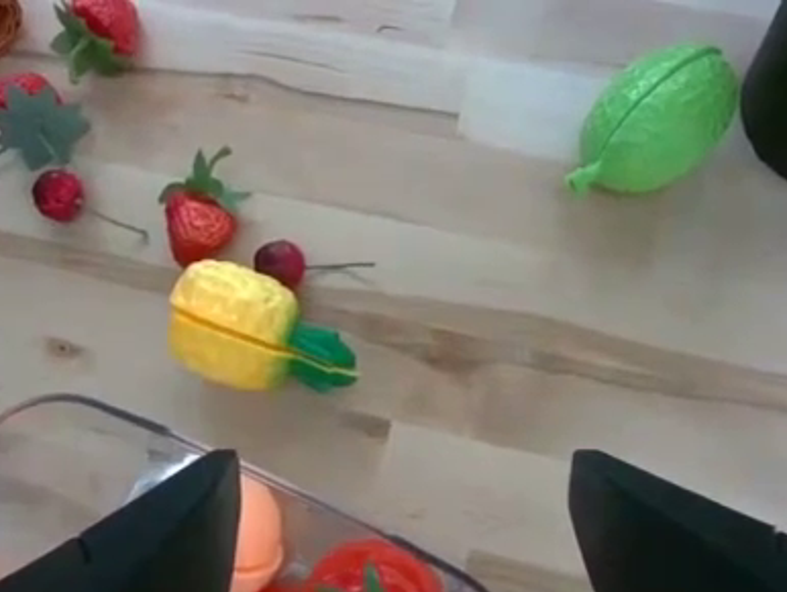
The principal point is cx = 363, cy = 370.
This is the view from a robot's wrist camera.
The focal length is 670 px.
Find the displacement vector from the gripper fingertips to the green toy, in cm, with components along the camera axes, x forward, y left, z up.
14.4, -10.5, 11.3
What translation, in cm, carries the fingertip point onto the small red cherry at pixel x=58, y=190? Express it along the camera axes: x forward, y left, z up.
19.0, 14.7, 9.7
